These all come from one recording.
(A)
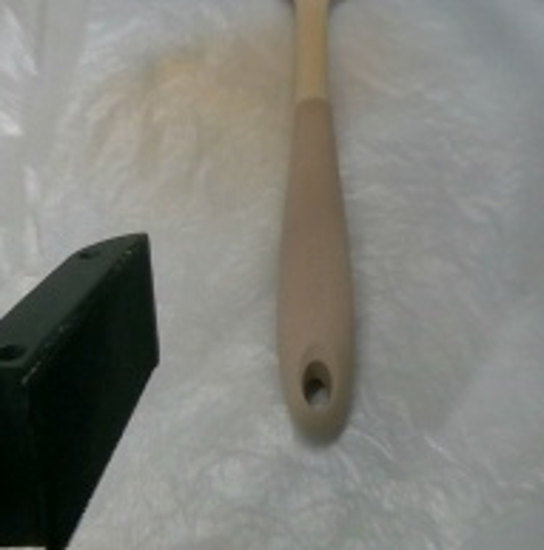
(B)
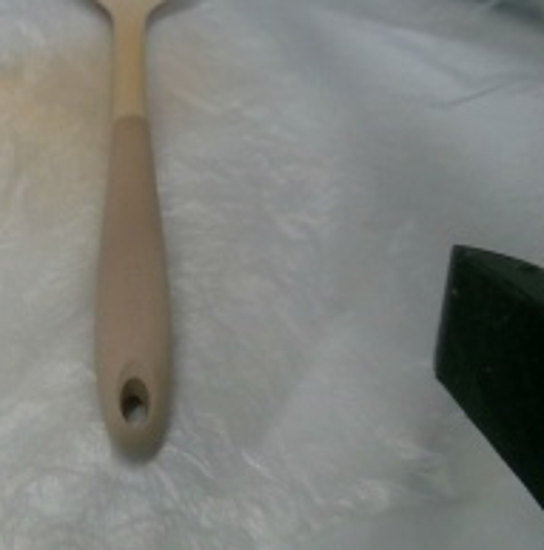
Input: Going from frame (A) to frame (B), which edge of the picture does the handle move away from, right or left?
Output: Right.
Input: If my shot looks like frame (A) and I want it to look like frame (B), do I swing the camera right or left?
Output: Right.
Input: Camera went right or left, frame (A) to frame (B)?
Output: Right.
